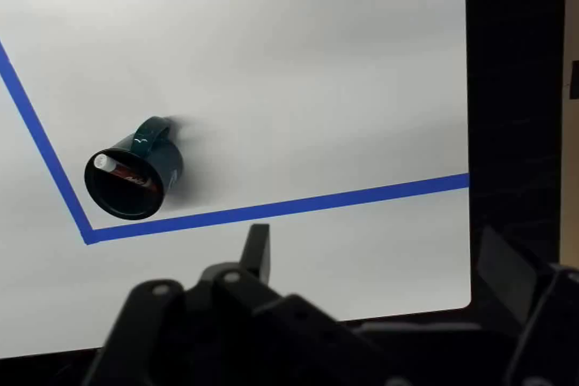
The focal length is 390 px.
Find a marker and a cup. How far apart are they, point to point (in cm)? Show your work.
Marker: at (106, 164), depth ≈ 48.7 cm
Cup: at (144, 151), depth ≈ 50.0 cm
Gap in the image plane ≈ 4.5 cm
Depth gap = 50.0 - 48.7 = 1.3 cm
Total distance = √(gap in the image plane² + depth gap²) = √(4.5² + 1.3²) = 4.7 cm
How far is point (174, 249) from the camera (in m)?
0.67
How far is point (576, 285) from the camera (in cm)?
11.1
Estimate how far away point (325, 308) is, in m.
0.71
